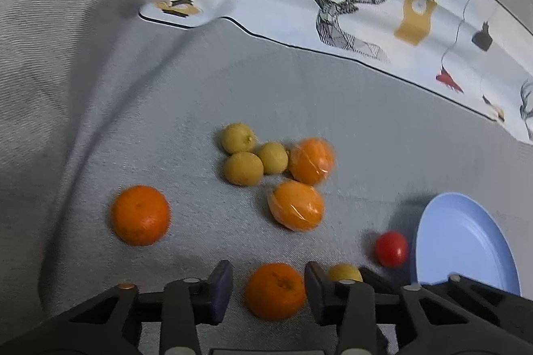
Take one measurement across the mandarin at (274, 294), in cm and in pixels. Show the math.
Actual size ≈ 3.8 cm
Edge pixels: (274, 262), (274, 321)
Apparent size = 321 - 262 = 59 px
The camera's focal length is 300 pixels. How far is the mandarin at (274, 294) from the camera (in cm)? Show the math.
Distance from the camera = focal length · actual size / apparent size = 300 · 3.8 / 59 = 19.3 cm
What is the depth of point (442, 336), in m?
0.06
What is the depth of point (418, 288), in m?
0.09
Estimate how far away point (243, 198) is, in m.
0.23
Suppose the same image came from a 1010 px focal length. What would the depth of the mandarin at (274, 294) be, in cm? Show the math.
Distance from the camera = focal length · actual size / apparent size = 1010 · 3.8 / 59 = 65.1 cm
